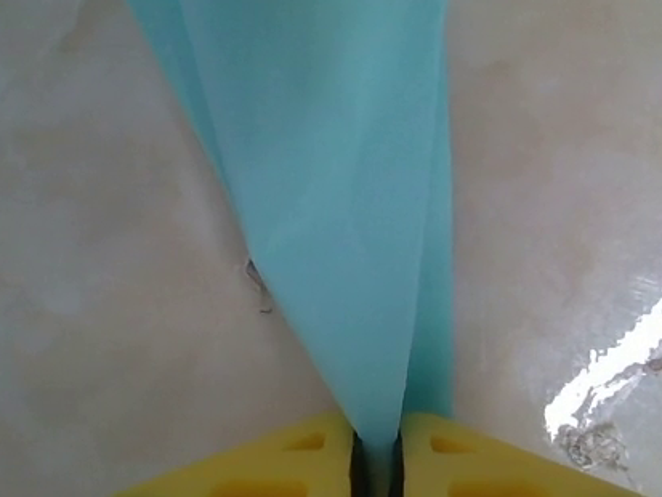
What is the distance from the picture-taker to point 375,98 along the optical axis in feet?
0.29

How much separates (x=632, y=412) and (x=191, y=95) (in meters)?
0.08

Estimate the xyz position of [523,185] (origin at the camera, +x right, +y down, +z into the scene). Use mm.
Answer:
(29, -9, 92)

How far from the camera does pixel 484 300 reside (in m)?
0.09

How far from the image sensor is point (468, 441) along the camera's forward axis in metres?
0.08

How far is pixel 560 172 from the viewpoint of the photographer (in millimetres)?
91

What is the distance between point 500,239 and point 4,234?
7.4cm

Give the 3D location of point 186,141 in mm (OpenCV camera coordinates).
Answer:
(-21, -16, 94)

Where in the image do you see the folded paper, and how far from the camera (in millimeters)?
(319, 113), 90 millimeters

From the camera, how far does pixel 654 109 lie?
0.09 meters

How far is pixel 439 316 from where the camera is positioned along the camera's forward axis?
0.09 meters

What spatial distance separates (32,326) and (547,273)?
0.08 m

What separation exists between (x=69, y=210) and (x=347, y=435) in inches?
2.05

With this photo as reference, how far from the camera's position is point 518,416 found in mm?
95

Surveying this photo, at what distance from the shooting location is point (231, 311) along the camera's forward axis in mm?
96
